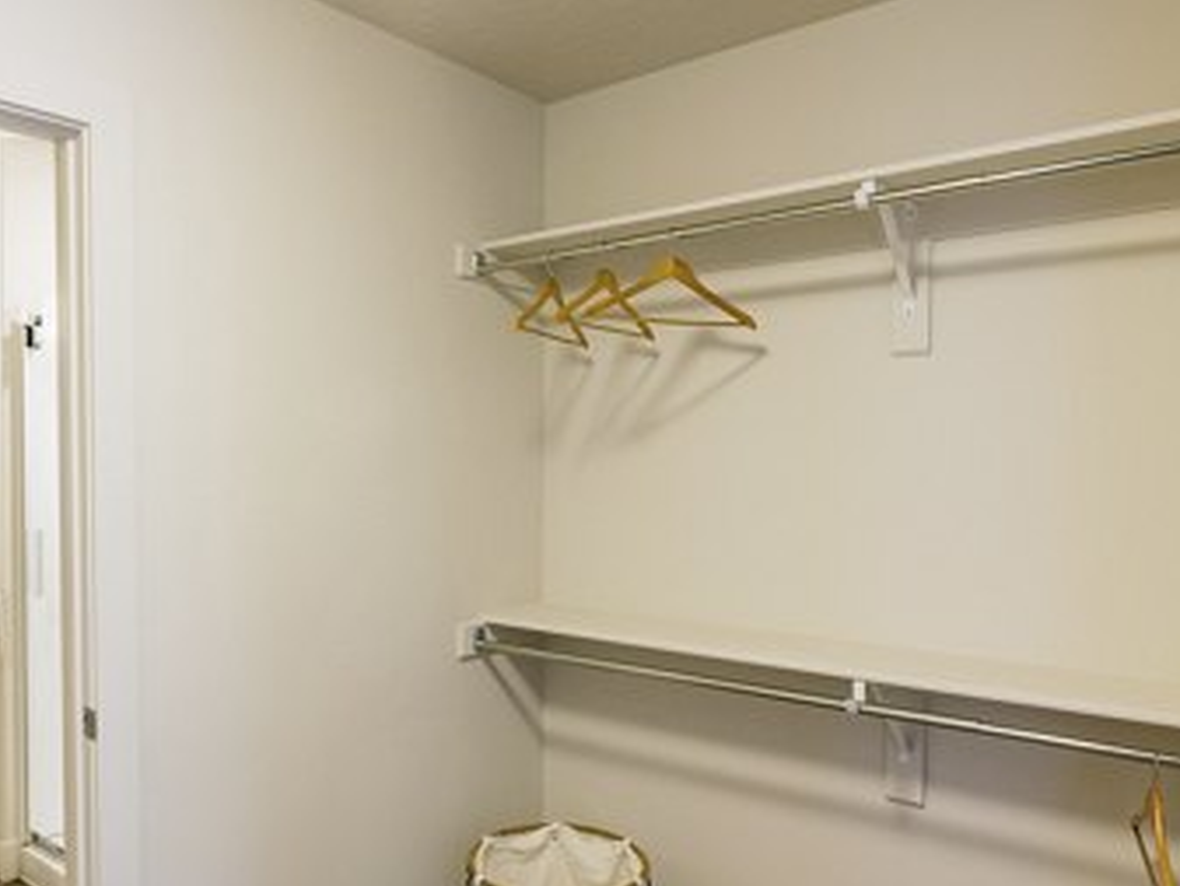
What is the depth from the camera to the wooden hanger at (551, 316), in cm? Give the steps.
Edge pixels: (514, 328), (582, 328)
Real size across the view: about 18.7 cm
Apparent size = 582 - 514 = 68 px
Focal length: about 940 px
Distance = focal length * real size / apparent size = 940 * 18.7 / 68 = 258.5 cm
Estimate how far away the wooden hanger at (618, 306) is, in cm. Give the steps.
Edge pixels: (572, 323), (651, 323)
Real size across the view: about 19.6 cm
Apparent size = 651 - 572 = 79 px
Distance = focal length * real size / apparent size = 940 * 19.6 / 79 = 233.2 cm
